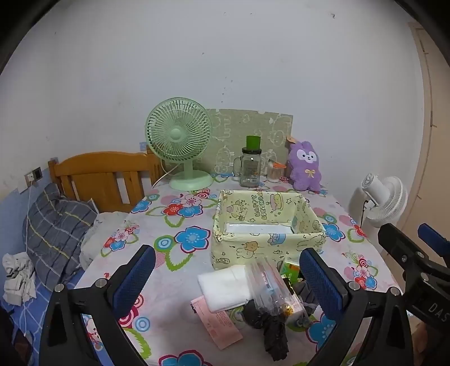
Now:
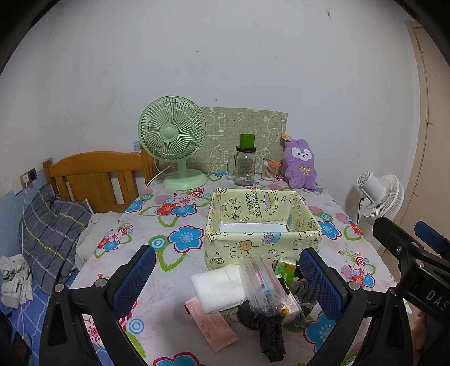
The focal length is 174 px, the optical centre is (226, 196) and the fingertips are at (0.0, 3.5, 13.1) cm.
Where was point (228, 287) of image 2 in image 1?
[234, 287]
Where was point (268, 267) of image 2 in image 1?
[273, 267]
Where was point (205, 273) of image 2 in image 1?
[211, 273]
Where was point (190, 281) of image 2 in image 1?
[196, 280]
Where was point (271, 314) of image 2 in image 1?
[276, 313]
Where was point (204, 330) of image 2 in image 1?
[209, 328]
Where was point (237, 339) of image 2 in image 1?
[242, 337]
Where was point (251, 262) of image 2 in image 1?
[256, 262]
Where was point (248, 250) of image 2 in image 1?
[253, 250]
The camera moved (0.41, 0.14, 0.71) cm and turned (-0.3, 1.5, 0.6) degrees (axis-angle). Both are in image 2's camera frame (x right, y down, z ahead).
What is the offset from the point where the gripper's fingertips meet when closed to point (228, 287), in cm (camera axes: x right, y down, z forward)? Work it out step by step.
Same point in image 1: (234, 287)
Lens distortion: too large to triangulate
Depth ≈ 23.6 cm
Right of the camera ≈ 0.3 cm
Down from the camera ≈ 13.7 cm
Offset = (right, down, depth) - fingertips = (0.3, 13.7, 23.6) - (0.0, 3.5, 13.1) = (0.3, 10.2, 10.5) cm
Between the fingers? no
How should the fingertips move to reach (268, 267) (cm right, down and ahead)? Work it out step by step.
Same point in image 1: (273, 267)
Lens distortion: small
Without the rotation = (273, 267) rotated by (0.3, -1.5, -0.6) degrees = (269, 265)
Parallax in y = 265 - 267 = -2 px, too small to triangulate
Depth ≈ 24.0 cm
Right of the camera ≈ 6.3 cm
Down from the camera ≈ 10.5 cm
Offset = (right, down, depth) - fingertips = (6.3, 10.5, 24.0) - (0.0, 3.5, 13.1) = (6.3, 7.0, 10.9) cm
Between the fingers? no
